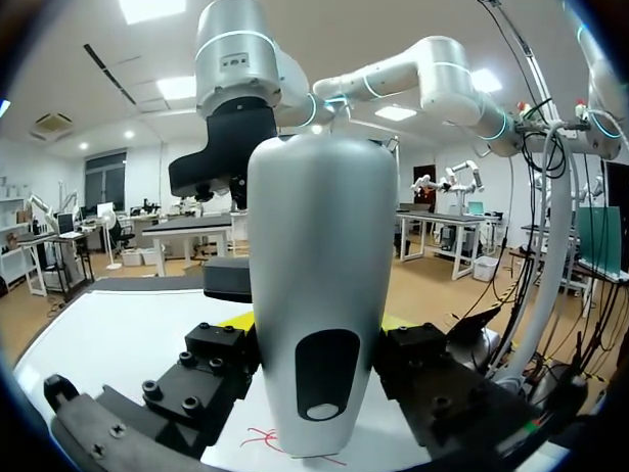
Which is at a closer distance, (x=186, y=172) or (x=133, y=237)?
(x=186, y=172)

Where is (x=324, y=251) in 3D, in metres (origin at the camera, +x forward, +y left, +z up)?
(0.067, -0.003, -0.005)

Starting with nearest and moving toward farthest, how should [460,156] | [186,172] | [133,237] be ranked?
[186,172] < [133,237] < [460,156]

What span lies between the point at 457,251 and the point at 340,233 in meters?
2.807

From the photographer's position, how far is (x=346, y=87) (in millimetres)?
500

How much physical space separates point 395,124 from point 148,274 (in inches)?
209.10

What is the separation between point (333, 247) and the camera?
67 millimetres

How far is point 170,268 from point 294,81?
323.9cm

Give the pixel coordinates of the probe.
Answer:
(321,300)

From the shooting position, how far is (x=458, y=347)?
2.271 feet

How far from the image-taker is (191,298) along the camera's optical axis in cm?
35.9

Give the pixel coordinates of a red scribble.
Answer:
[268,437]

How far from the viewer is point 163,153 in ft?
13.068

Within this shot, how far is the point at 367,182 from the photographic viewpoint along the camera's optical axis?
65mm

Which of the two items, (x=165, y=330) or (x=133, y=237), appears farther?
(x=133, y=237)

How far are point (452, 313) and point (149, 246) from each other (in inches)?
174.55

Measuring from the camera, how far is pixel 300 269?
6.8 centimetres

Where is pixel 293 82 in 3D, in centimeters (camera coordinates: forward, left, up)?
(26.5, 3.4, 23.1)

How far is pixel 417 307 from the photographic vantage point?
1.765 meters
